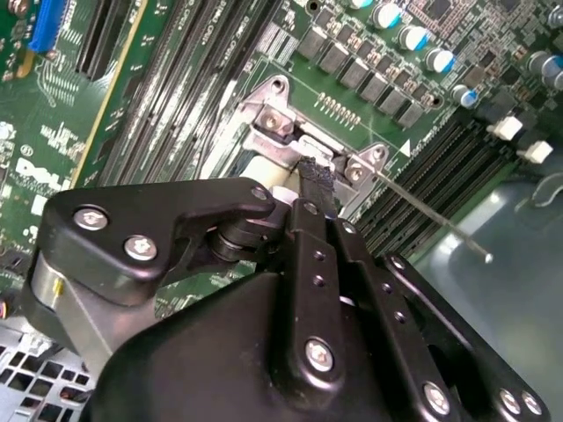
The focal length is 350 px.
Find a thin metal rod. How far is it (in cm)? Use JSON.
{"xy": [391, 185], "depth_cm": 17.1}
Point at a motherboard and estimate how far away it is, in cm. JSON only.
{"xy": [435, 94], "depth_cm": 14.9}
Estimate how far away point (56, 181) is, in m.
0.169
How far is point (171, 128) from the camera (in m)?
0.153
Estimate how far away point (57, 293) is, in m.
0.071
